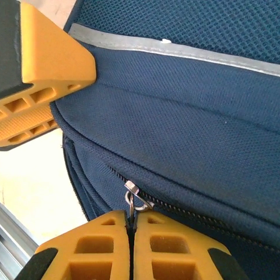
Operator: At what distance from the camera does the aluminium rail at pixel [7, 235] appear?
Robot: Roughly 11.4 inches.
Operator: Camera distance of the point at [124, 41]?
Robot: Maybe 4.8 inches.
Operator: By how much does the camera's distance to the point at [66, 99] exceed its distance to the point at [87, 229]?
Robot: About 1.8 inches.
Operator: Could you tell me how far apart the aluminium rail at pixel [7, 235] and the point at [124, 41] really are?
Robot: 11.5 inches
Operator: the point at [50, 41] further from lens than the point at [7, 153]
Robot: nope
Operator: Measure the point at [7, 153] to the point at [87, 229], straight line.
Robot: roughly 11.1 inches
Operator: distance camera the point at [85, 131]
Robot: Its depth is about 4.3 inches.
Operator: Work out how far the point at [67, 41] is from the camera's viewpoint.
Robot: The point at [67, 41] sits about 4.0 inches away.
